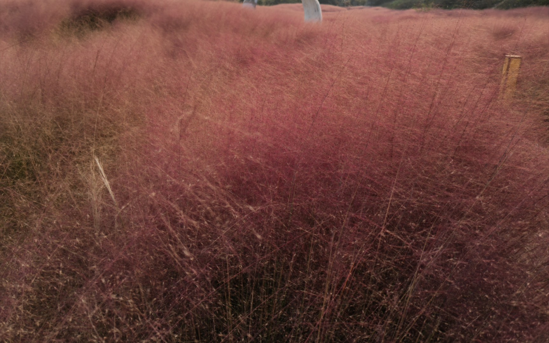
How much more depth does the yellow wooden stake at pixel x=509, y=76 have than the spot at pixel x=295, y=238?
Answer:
around 1.21 meters
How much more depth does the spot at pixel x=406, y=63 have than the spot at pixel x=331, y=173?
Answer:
around 0.70 meters
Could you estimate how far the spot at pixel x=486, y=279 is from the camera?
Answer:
around 2.43 meters
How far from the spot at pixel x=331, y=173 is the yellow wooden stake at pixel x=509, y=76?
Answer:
around 1.80 meters
